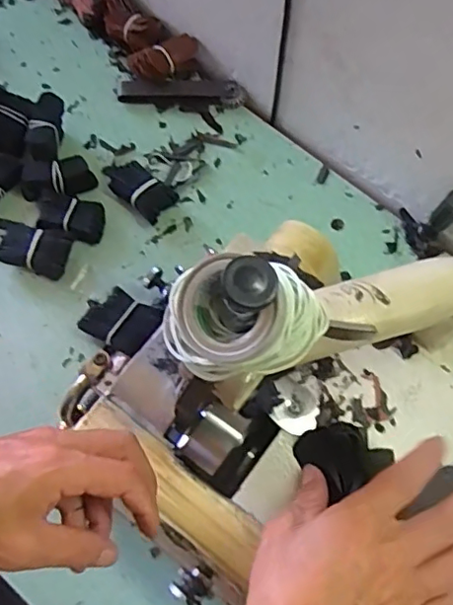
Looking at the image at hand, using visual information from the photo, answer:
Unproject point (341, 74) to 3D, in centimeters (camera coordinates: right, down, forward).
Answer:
(11.7, -23.3, 57.9)

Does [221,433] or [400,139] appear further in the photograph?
[400,139]

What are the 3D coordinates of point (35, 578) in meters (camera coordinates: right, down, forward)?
(-0.165, 0.236, 0.503)

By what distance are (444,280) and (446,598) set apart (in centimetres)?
18.1

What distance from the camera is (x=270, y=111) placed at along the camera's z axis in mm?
685

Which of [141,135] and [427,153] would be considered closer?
[427,153]

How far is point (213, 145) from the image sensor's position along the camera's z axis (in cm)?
66.6

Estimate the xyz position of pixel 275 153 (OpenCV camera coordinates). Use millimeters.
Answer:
(58, -177, 675)

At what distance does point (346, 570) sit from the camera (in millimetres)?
316

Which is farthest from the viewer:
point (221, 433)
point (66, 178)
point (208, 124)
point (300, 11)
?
point (208, 124)

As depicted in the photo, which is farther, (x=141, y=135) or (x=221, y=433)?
(x=141, y=135)

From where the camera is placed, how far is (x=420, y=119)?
0.553m

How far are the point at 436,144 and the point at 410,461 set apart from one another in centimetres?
33.4

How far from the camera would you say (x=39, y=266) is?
0.592 metres

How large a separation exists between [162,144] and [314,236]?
26.5 cm

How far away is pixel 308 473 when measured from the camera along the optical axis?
39.8 cm

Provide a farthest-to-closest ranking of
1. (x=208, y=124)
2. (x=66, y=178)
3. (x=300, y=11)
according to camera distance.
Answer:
(x=208, y=124) → (x=66, y=178) → (x=300, y=11)

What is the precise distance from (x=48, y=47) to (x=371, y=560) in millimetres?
660

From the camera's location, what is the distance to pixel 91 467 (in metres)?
0.328

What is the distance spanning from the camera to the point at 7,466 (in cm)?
31.5

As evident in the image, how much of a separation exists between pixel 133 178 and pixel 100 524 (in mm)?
369

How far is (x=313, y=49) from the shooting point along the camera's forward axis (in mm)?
575

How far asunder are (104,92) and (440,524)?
0.576 m
